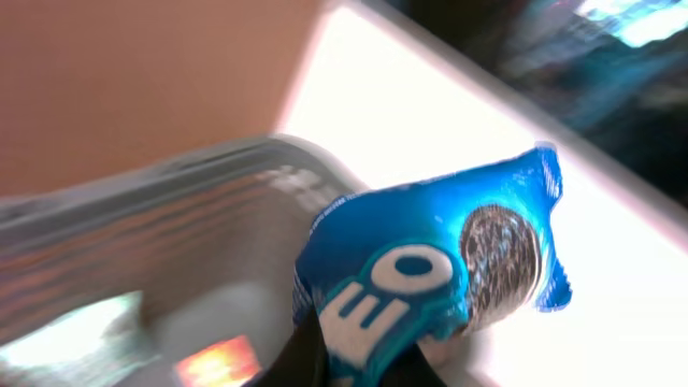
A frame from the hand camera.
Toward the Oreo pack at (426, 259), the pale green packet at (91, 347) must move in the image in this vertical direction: up.
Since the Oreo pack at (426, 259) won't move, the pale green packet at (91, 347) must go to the right in the image to meet it.
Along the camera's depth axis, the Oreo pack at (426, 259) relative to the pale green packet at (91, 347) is closer.
